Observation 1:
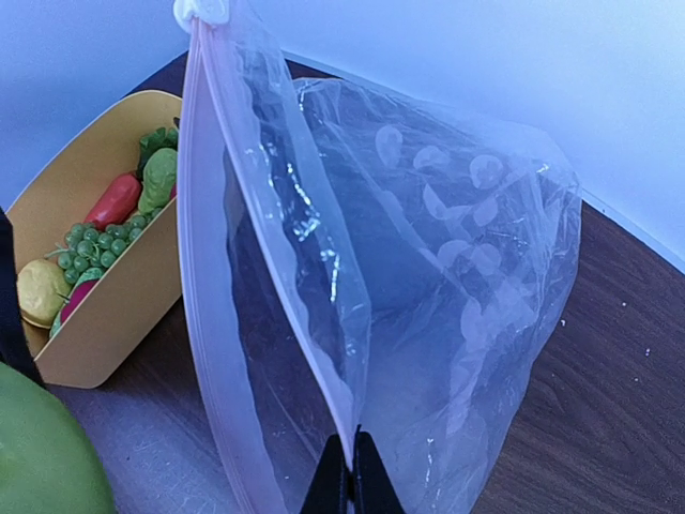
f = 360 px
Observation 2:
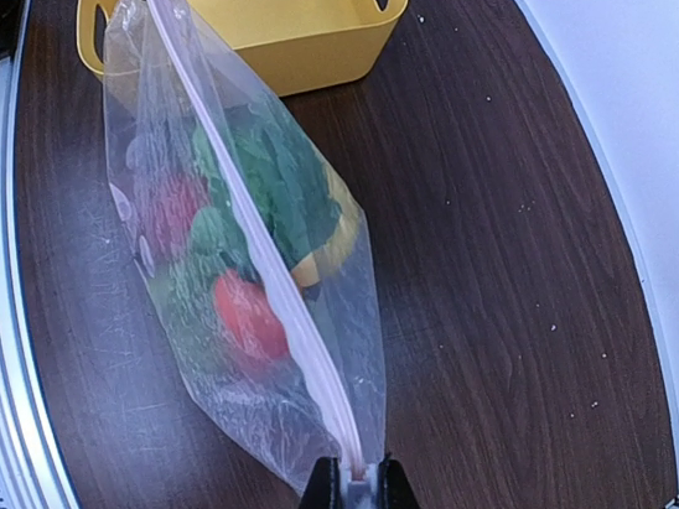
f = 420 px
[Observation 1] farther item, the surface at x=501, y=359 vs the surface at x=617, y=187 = The surface at x=617, y=187.
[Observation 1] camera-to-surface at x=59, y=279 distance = 12.3 inches.
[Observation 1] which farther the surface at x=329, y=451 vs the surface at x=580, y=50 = The surface at x=580, y=50.
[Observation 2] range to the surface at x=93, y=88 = 16.0 inches.
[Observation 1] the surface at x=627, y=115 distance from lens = 11.3 inches.
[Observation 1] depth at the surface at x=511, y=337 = 11.6 inches.
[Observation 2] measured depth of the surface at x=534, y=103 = 18.7 inches.
